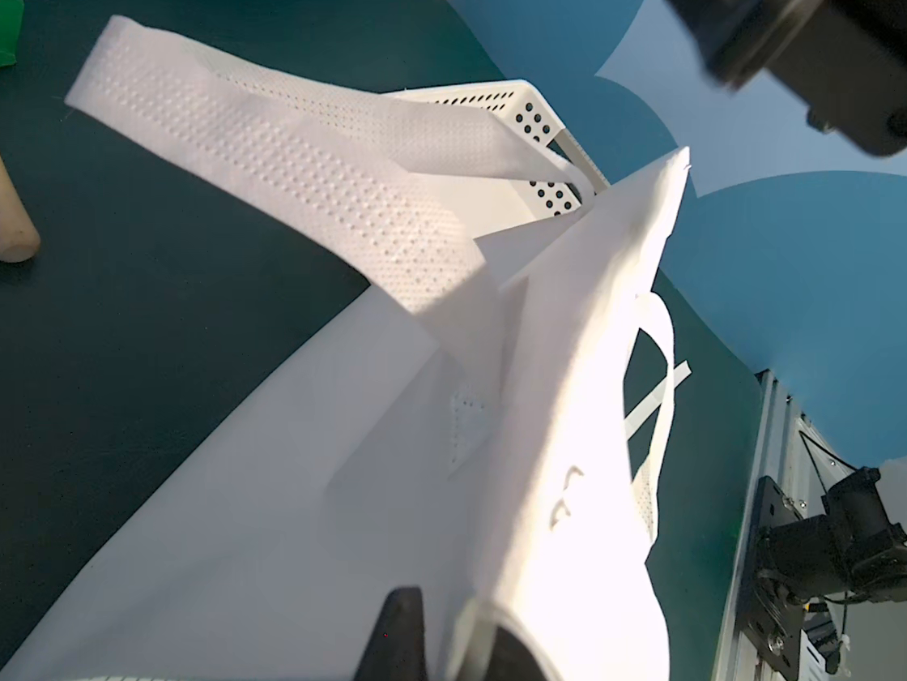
The distance separating the wooden handle located at (9, 233) from the fingertips is 27.6cm.
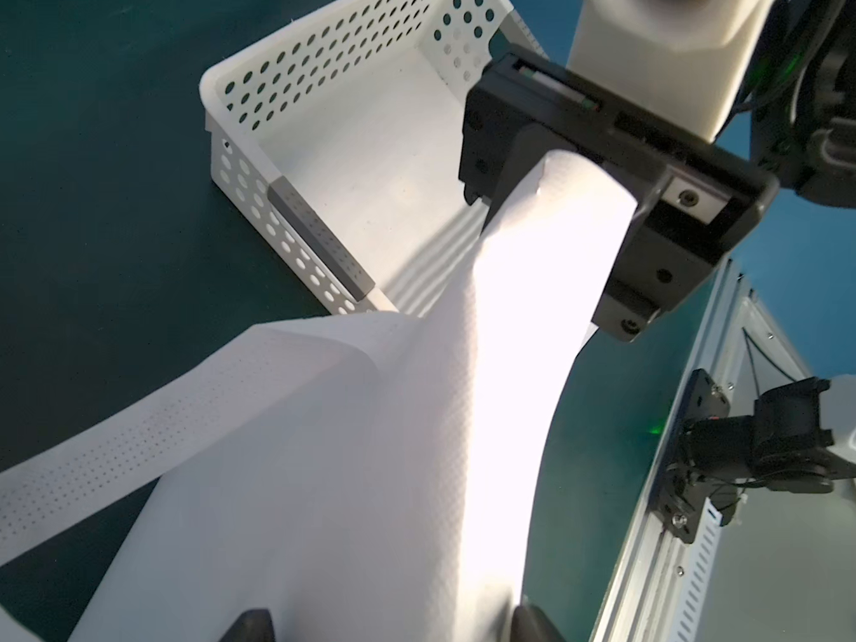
The distance separating the white perforated plastic basket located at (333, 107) from the fingertips is 36.8cm.
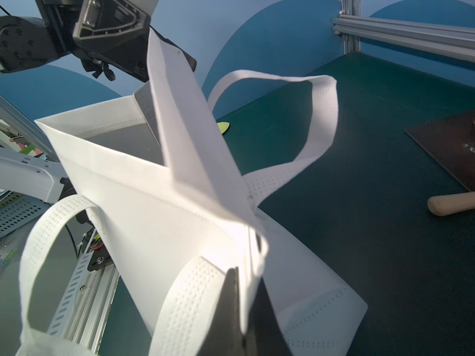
The distance separating the wooden handle from the fingertips is 28.0cm.
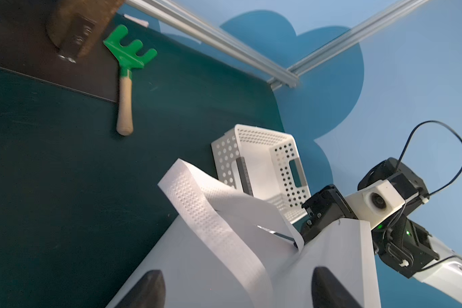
The distance separating the metal base plate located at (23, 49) from the fingertips is 34.4cm.
